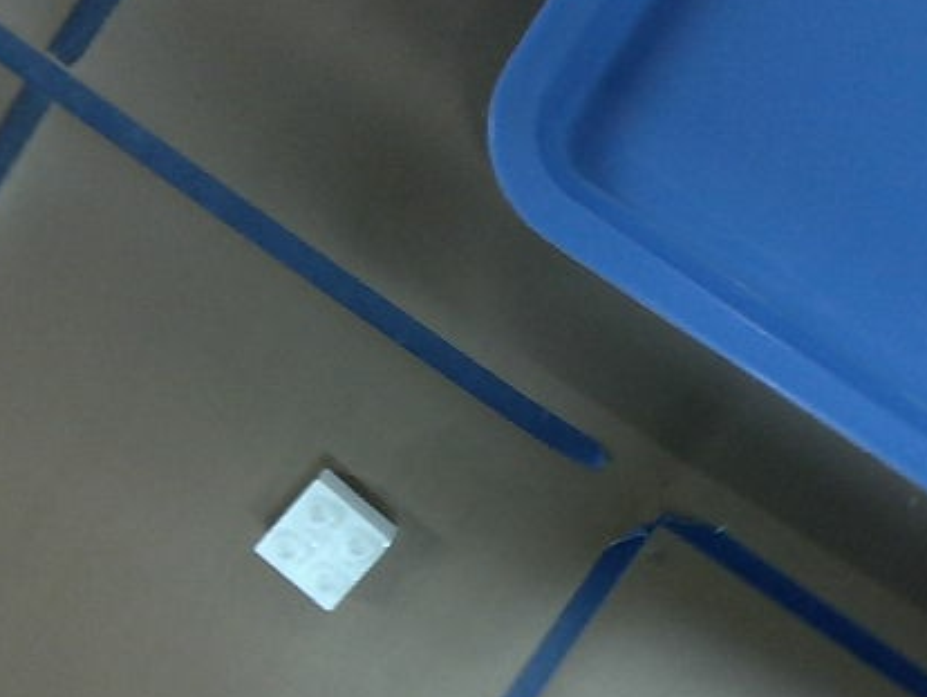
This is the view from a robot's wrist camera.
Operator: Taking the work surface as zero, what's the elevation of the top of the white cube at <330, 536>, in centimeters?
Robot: 1.5 cm
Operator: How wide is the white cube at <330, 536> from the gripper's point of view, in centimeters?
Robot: 3.3 cm
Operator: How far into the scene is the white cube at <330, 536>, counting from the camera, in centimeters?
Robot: 34.2 cm
